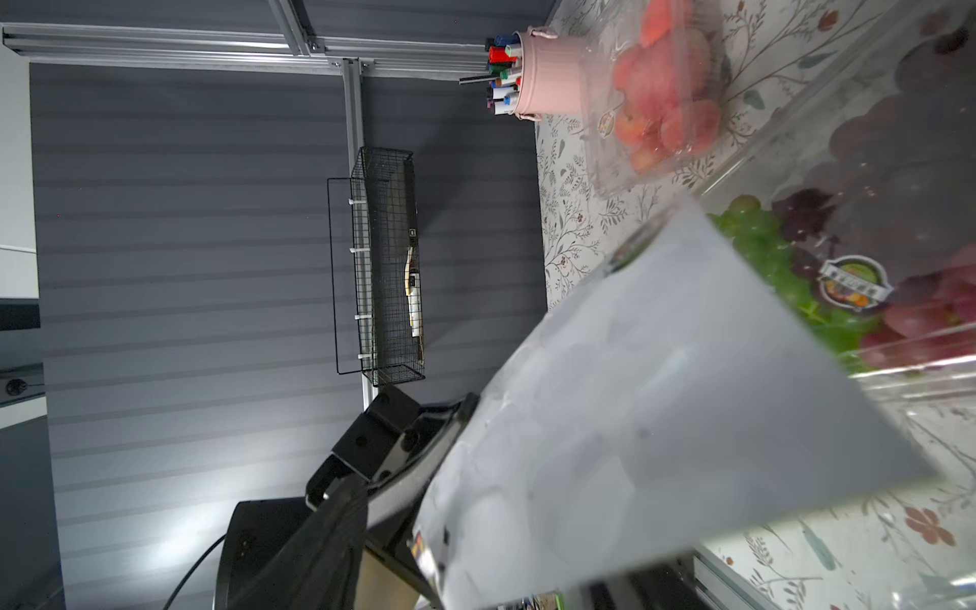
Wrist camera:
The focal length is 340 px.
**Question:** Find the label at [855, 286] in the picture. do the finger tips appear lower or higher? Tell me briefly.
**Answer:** The finger tips are lower in the picture.

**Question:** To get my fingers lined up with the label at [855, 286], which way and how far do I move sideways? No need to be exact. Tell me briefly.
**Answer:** Just about 16 cm to the right.

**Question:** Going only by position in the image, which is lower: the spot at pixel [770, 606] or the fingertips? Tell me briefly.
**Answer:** The spot at pixel [770, 606] is lower in the image.

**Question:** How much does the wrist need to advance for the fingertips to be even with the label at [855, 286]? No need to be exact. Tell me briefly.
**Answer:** Roughly 7 cm ahead of the tips.

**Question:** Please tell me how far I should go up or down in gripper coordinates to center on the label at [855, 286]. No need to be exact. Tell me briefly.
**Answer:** You'd move 3 cm up.

